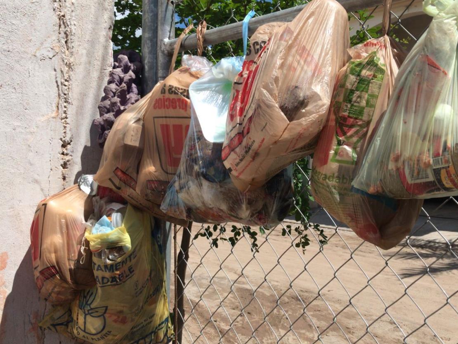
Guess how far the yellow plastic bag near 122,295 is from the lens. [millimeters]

About 1652 mm

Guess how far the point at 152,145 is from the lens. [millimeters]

About 1601 mm

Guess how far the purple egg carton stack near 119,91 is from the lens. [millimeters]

About 1812 mm

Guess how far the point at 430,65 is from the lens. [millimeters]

About 1197 mm

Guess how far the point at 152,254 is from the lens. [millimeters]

About 1732 mm

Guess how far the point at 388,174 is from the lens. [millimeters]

About 1226 mm

